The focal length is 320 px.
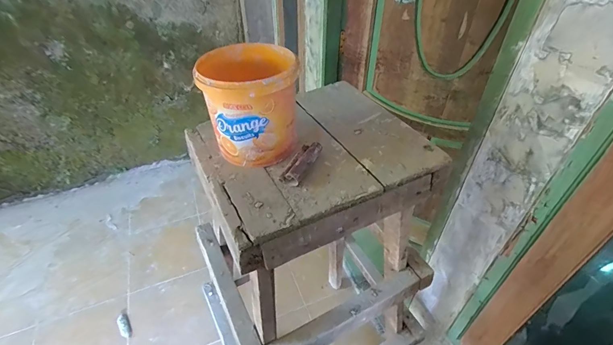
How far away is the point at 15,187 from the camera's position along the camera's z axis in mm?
1792

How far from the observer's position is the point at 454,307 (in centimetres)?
90.3

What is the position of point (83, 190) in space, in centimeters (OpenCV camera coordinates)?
(-134.1, 11.0, 192.5)

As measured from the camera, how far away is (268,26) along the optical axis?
1867mm

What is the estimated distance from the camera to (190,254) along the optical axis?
1712 millimetres

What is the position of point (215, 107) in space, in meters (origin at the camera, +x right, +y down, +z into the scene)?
(-0.141, -0.100, 0.493)

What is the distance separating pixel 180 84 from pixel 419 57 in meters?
1.38

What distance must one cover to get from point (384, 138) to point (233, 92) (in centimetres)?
29.6

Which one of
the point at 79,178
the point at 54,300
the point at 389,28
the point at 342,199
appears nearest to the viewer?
the point at 342,199

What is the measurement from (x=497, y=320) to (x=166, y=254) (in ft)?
5.01

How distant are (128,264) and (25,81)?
936mm

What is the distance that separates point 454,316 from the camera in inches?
36.11

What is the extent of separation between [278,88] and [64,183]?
1974 millimetres

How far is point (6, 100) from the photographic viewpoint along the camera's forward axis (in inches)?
54.17

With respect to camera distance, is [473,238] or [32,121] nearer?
[473,238]

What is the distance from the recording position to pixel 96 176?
6.372 ft

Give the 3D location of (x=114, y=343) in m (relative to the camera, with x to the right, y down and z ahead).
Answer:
(-0.806, 0.715, 1.342)

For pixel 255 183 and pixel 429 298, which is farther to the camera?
pixel 429 298

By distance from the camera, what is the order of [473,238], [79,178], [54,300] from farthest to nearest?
[79,178], [54,300], [473,238]

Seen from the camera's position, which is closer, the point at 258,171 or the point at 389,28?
the point at 258,171

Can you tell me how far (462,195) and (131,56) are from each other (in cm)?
175.8

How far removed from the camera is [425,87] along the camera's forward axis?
4.030ft

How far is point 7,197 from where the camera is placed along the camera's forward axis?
1719 mm
